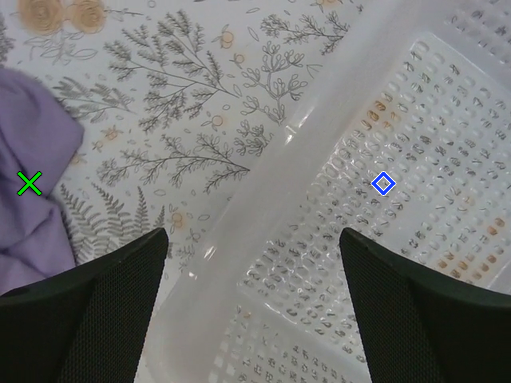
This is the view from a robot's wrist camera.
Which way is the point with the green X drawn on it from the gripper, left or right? Left, I think.
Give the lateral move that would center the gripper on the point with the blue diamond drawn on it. Roughly 4.4 in to the right for the point with the blue diamond drawn on it.
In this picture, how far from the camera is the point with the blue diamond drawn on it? Depth: 10.6 in.
